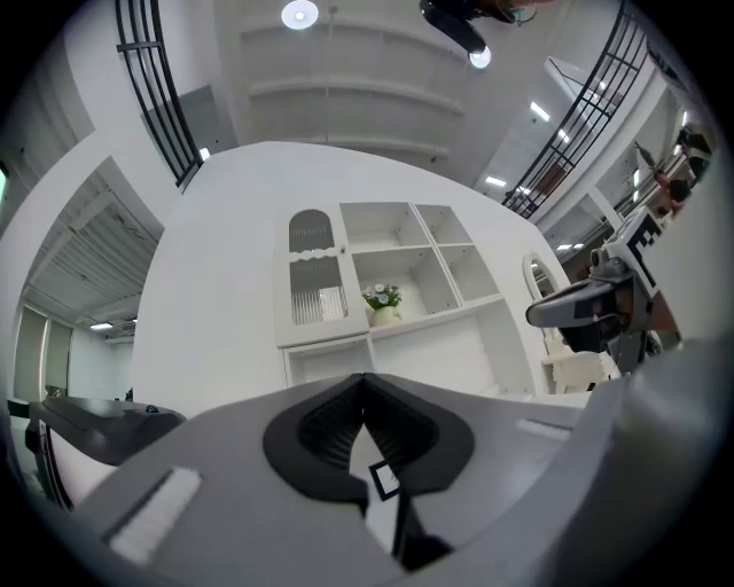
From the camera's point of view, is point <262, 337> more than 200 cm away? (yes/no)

no

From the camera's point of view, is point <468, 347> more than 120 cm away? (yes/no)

no

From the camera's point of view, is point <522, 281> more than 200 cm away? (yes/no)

no

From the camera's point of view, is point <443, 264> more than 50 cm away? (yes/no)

yes

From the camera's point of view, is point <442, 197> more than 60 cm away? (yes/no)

yes

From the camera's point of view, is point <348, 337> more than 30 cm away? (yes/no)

yes

